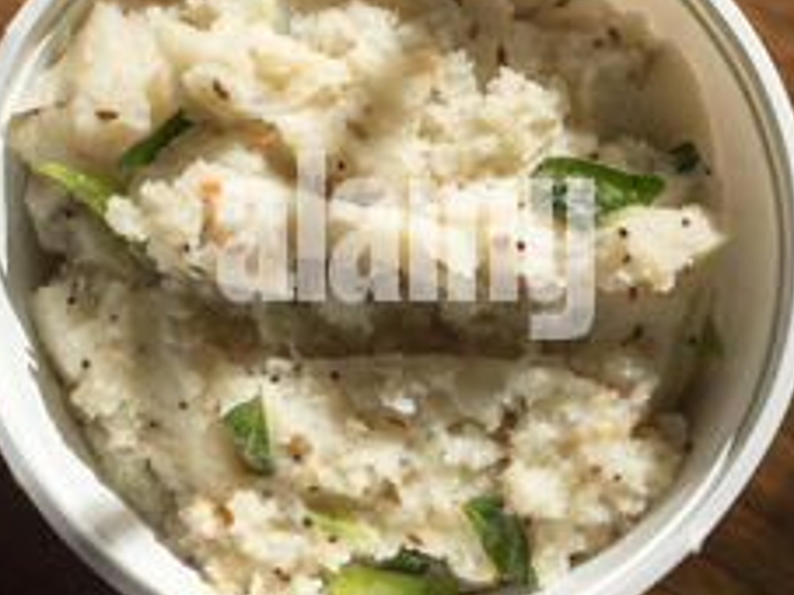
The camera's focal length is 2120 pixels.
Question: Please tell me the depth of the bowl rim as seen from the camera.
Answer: Maybe 289mm.

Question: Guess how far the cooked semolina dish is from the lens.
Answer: Roughly 283mm.

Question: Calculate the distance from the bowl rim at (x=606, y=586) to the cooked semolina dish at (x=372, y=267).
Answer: Somewhere around 54mm.

